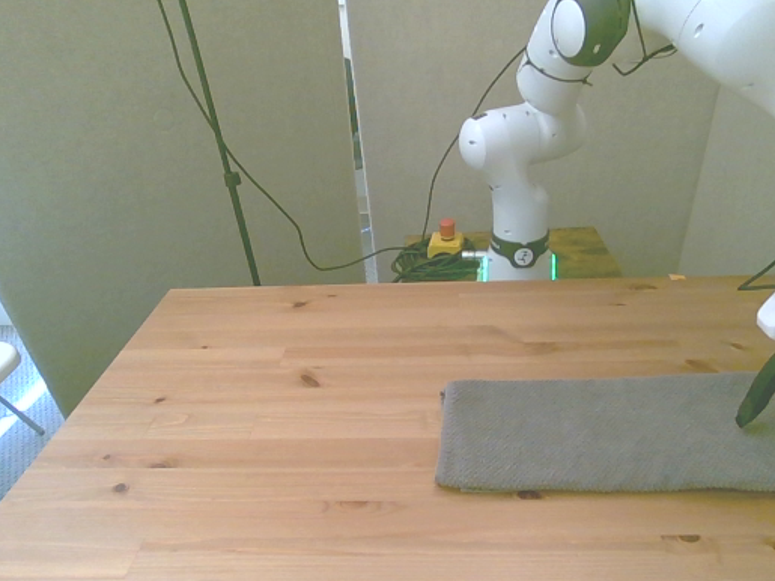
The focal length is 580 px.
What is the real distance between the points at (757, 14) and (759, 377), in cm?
37.4
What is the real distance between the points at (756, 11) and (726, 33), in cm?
3.2
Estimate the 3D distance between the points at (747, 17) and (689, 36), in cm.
6.1
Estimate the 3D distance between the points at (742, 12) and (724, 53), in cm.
4.0
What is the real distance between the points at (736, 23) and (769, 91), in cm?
9.5
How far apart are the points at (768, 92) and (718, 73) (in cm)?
6.4
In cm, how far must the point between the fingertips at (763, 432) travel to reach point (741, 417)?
4.4
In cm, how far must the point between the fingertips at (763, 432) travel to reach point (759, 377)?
7.1
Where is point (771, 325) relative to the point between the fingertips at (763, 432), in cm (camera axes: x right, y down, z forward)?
-3.6, -11.6, -7.6
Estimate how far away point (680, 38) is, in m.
0.666
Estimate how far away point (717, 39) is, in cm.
62.4
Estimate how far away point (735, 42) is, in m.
0.616
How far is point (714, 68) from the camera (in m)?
0.648
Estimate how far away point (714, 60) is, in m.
0.640
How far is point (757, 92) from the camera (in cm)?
66.1
